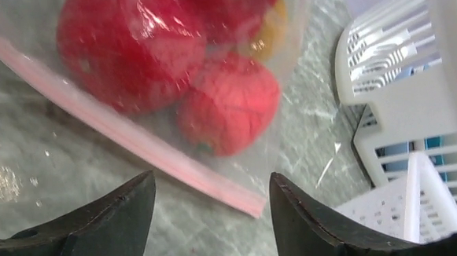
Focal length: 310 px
the pink zip strip at (x=121, y=132) horizontal side vs hand = left
